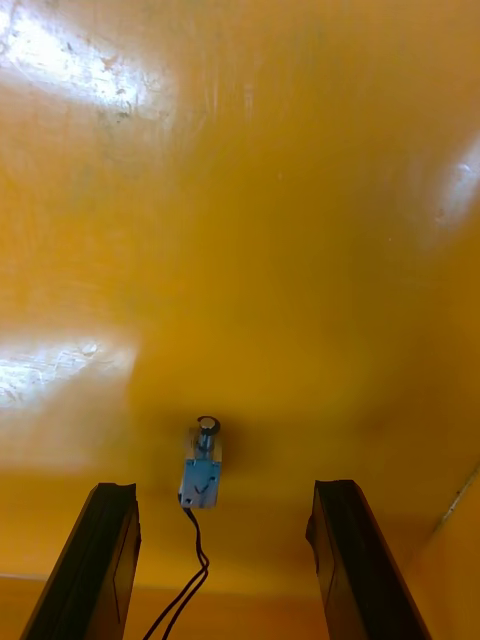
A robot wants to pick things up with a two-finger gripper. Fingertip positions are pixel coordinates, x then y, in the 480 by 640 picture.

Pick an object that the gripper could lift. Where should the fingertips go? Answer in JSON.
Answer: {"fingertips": [[144, 443], [255, 463]]}

